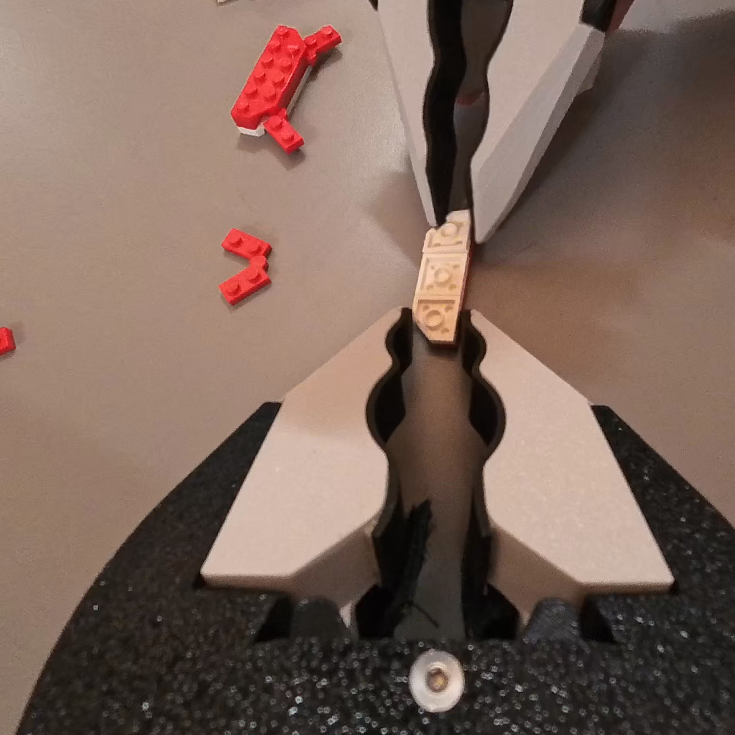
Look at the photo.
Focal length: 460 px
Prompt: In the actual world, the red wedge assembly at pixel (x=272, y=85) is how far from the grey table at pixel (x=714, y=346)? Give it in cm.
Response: ~18.9 cm

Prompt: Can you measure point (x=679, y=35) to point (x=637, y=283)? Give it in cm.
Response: They're about 12.1 cm apart.

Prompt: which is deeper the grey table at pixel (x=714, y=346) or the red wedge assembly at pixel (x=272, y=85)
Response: The red wedge assembly is more distant.

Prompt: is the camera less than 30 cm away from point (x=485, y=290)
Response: yep

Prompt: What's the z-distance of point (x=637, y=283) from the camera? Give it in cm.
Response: Looks like 14.7 cm.

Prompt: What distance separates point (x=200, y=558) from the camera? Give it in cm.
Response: Roughly 7.0 cm.

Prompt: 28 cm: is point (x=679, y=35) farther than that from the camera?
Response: nope

